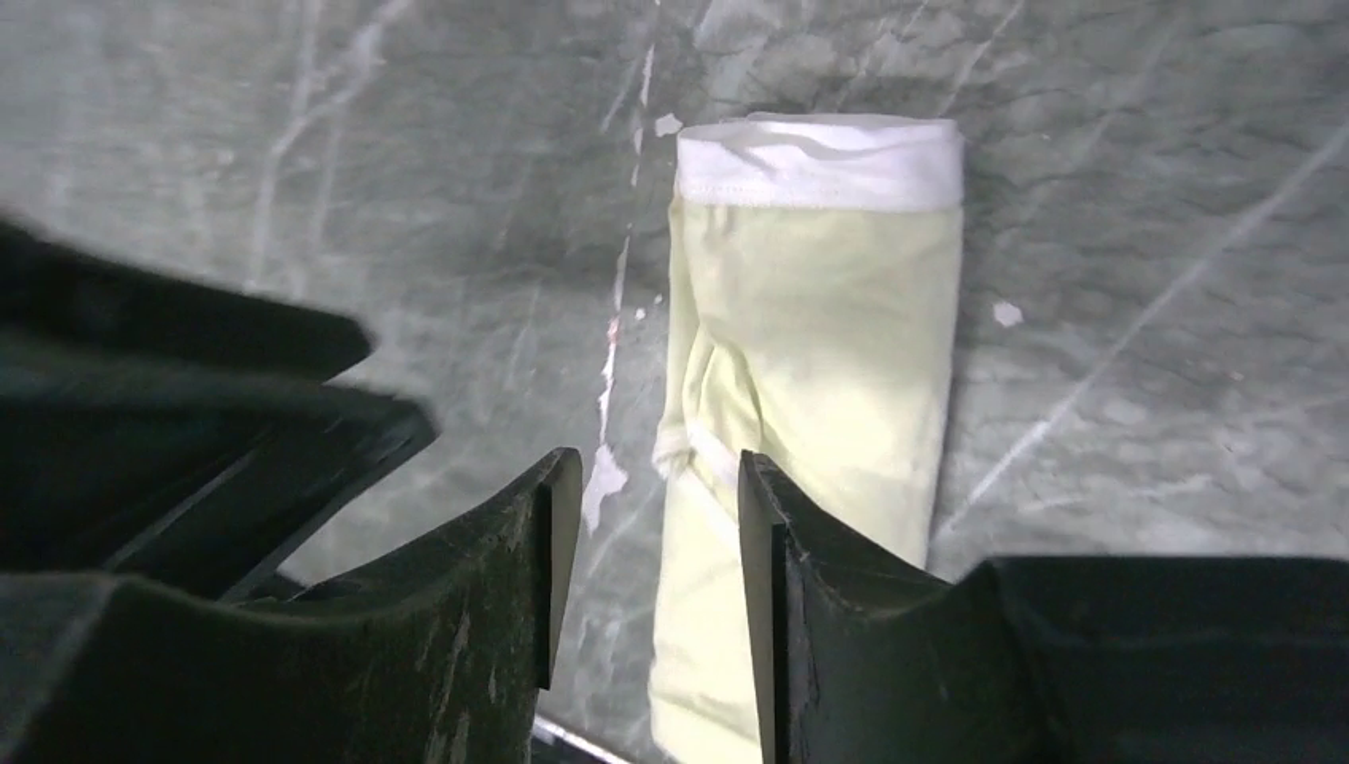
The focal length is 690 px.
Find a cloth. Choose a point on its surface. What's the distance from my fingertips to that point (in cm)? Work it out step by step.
Where the fingertips would meet: at (660, 465), depth ≈ 14.9 cm
Cloth: at (816, 198), depth ≈ 16.6 cm
Ahead = object depth - fingertip depth = 16.6 - 14.9 = 1.7 cm
Right of the fingertips ≈ 3.7 cm
Down from the fingertips ≈ -6.2 cm
Straight-line distance = sqrt(ahead^2 + right^2 + down^2) = sqrt(1.7^2 + 3.7^2 + (-6.2)^2) = 7.4 cm
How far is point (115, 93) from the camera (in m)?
0.306
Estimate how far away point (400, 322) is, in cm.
27.7
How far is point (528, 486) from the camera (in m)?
0.121
